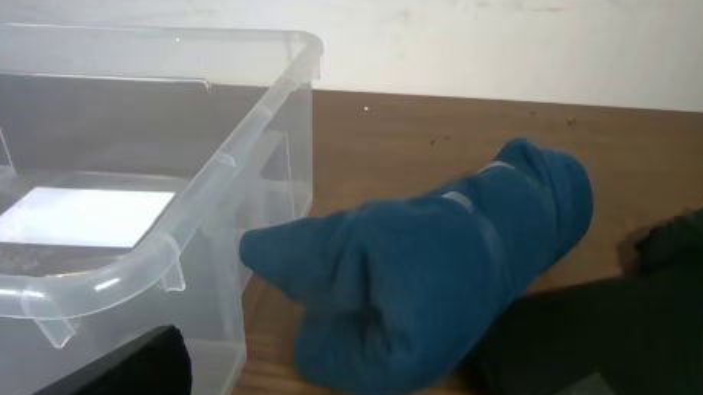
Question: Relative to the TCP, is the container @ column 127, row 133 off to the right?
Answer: No

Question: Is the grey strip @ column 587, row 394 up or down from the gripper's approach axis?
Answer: Down

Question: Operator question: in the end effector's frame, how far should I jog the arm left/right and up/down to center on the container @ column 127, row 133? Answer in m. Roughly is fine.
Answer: Left by 0.26 m, then down by 0.08 m

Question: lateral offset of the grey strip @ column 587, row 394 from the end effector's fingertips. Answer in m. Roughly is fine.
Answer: Right by 0.07 m

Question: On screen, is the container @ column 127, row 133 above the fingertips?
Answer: Yes

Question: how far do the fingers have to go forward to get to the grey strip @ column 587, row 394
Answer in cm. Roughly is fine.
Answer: 8 cm

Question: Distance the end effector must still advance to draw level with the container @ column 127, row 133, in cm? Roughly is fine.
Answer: 33 cm

